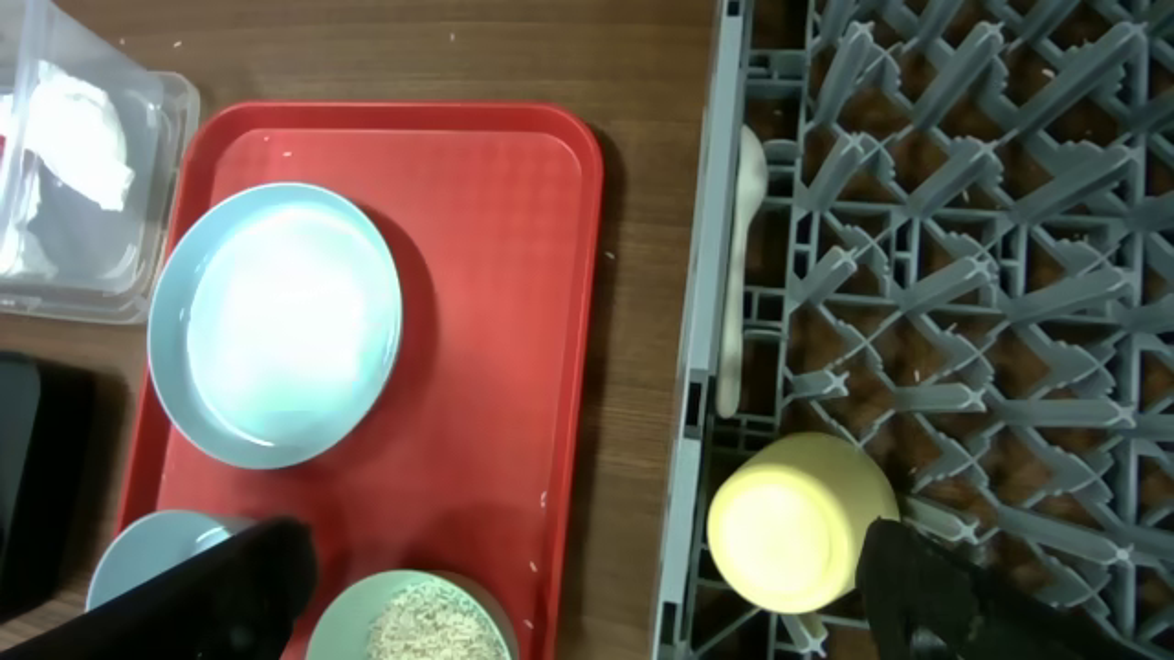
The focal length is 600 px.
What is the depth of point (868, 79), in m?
0.332
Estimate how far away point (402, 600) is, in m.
0.335
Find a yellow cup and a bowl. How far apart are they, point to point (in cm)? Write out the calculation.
Yellow cup: pixel (800, 501), depth: about 22.9 cm
Bowl: pixel (276, 327), depth: about 39.4 cm
Offset across the image: about 29.5 cm
Depth offset = 39.4 - 22.9 = 16.5 cm
Distance = sqrt(offset across the image^2 + depth offset^2) = sqrt(29.5^2 + 16.5^2) = 33.8 cm
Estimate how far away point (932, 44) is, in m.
0.329
